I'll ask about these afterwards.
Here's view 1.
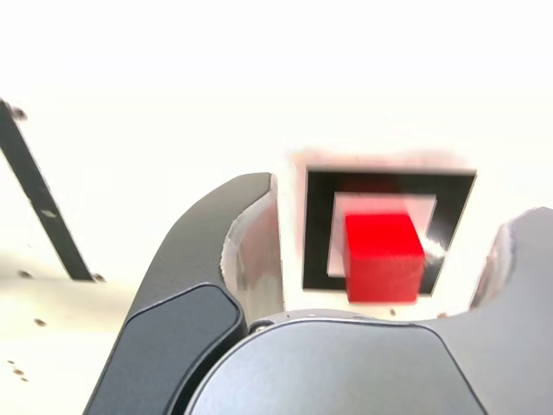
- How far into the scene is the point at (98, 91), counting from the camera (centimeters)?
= 18.3
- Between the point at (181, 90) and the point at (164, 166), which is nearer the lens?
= point at (181, 90)
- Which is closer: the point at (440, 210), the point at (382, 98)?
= point at (382, 98)
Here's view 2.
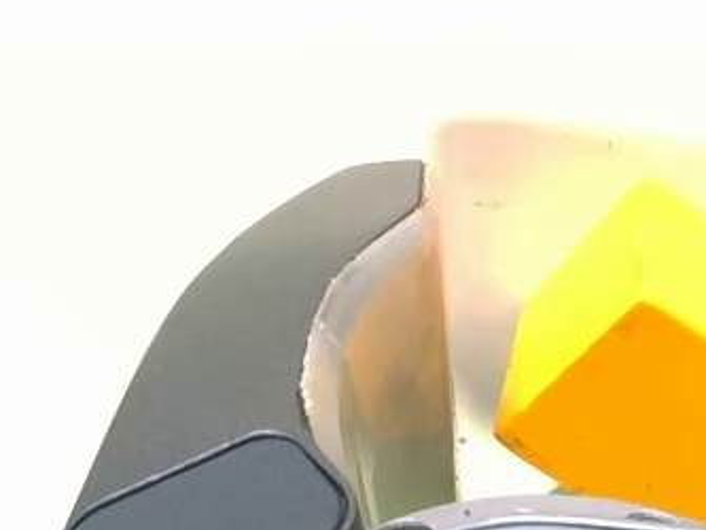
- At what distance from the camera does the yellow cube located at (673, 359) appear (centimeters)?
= 11.6
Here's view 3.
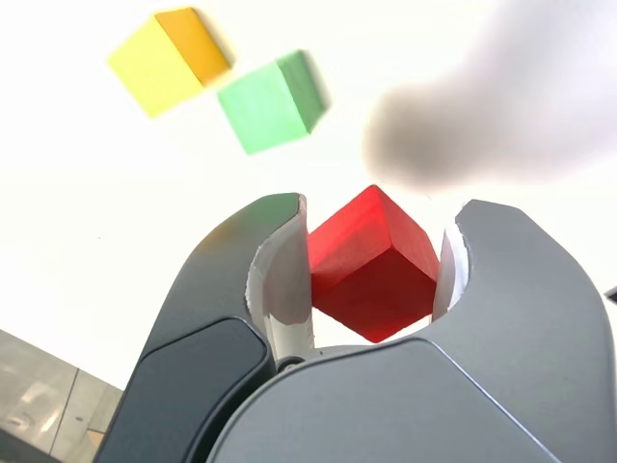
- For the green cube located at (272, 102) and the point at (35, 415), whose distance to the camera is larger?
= point at (35, 415)
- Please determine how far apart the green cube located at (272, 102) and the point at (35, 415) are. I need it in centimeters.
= 341.1
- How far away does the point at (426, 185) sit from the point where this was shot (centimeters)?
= 23.5
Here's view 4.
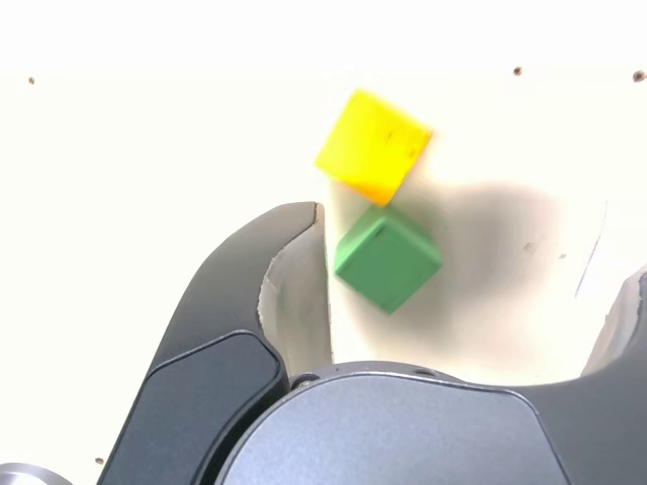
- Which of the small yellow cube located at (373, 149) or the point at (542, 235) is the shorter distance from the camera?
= small yellow cube located at (373, 149)
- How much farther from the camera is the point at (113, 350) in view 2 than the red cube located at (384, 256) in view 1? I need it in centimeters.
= 3.2
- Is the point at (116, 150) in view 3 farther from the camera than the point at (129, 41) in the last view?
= Yes.
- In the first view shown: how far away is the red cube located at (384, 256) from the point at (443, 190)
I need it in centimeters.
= 5.8
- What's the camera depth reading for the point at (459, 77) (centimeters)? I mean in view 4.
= 20.0
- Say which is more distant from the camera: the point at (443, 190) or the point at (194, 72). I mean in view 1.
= point at (443, 190)
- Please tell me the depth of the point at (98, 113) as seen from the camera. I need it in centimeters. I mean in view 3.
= 25.9
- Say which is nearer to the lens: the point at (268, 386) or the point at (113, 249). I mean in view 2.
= point at (268, 386)
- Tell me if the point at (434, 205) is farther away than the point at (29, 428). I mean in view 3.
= No.
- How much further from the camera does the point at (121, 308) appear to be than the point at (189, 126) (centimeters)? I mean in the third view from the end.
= 3.6
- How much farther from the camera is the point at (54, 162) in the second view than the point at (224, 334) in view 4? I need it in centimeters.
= 11.5
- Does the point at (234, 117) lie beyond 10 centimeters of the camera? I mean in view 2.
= Yes.
